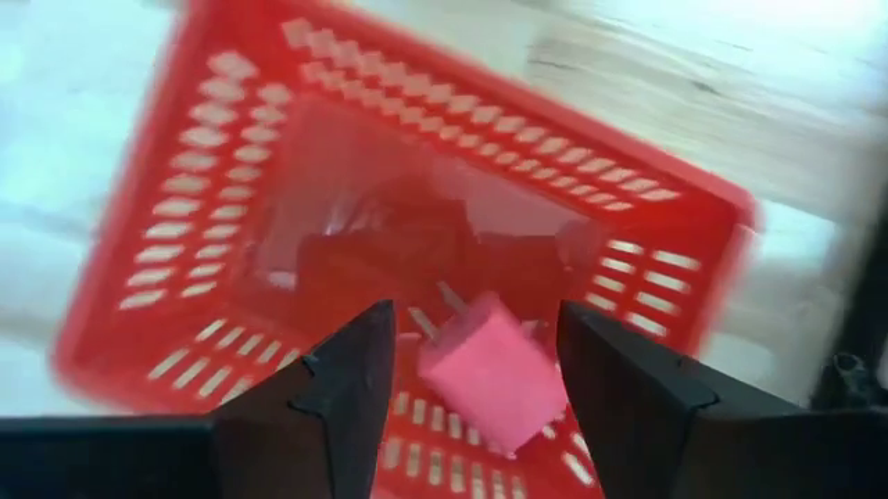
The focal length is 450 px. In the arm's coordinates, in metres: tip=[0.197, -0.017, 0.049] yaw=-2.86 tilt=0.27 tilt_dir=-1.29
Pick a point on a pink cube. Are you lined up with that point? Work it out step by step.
Pink cube: pixel (493, 374)
Going straight down, the gripper lands at: (471, 281)
Offset right in the image ≈ 0.005 m
Offset up in the image ≈ -0.023 m
Image right, in the arm's axes = (cos(yaw), sin(yaw)) = (cos(-2.86), sin(-2.86)) = (-0.961, -0.278)
Image up, in the arm's axes = (-sin(yaw), cos(yaw)) = (0.278, -0.961)
Move = offset right · image right + offset up · image up = 0.005 · (-0.961, -0.278) + (-0.023) · (0.278, -0.961) = (-0.011, 0.021) m
New position = tip + move = (0.197, -0.017) + (-0.011, 0.021) = (0.186, 0.004) m
Distance to move = √((-0.011)² + 0.021²) = 0.024 m
Lined up (within 0.02 m)? 0.024 ≥ 0.02, so no
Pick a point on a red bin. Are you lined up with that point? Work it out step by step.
Red bin: pixel (222, 208)
Going straight down, the gripper lands at: (471, 281)
Offset right in the image ≈ -0.083 m
Offset up in the image ≈ 0.027 m
Image right, in the arm's axes = (cos(yaw), sin(yaw)) = (cos(-2.86), sin(-2.86)) = (-0.961, -0.278)
Image up, in the arm's axes = (-sin(yaw), cos(yaw)) = (0.278, -0.961)
Move = offset right · image right + offset up · image up = -0.083 · (-0.961, -0.278) + 0.027 · (0.278, -0.961) = (0.087, -0.003) m
New position = tip + move = (0.197, -0.017) + (0.087, -0.003) = (0.284, -0.020) m
Distance to move = √(0.087² + (-0.003)²) = 0.087 m
Lined up (within 0.02 m)? 0.087 ≥ 0.02, so no
